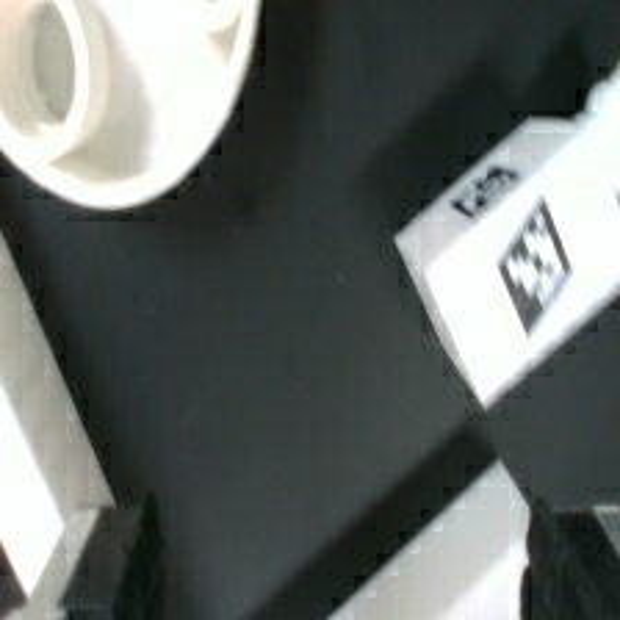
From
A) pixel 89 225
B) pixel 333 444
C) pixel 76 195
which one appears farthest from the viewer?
pixel 333 444

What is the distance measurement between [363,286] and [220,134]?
0.065 metres

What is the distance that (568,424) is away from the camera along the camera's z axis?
197 millimetres

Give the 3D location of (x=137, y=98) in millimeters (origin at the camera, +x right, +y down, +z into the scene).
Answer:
(-62, -41, 154)

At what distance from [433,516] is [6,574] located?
18.3cm

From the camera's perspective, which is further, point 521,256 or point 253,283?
point 253,283

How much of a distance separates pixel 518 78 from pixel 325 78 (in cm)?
7.6

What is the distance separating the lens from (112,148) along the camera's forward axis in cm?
15.3

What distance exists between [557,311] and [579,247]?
0.54 inches

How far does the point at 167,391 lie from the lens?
17.6 centimetres

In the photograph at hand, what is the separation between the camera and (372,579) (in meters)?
0.200

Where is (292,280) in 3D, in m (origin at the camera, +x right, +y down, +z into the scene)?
(-0.009, -0.005, 0.175)

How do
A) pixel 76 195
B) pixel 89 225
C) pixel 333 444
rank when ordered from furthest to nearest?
pixel 333 444 → pixel 89 225 → pixel 76 195

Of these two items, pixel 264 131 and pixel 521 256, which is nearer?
pixel 521 256

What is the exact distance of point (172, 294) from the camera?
0.171 m

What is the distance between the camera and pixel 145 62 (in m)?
0.153

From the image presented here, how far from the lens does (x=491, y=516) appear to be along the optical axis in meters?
0.196

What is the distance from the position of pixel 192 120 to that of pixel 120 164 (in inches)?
1.03

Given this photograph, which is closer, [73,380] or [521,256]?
[521,256]

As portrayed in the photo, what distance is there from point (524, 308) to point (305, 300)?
8.0cm

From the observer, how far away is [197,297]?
17.2 cm

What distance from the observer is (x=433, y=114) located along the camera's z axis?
6.70 inches

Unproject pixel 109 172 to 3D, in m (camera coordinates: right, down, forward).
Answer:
(-0.069, -0.025, 0.149)
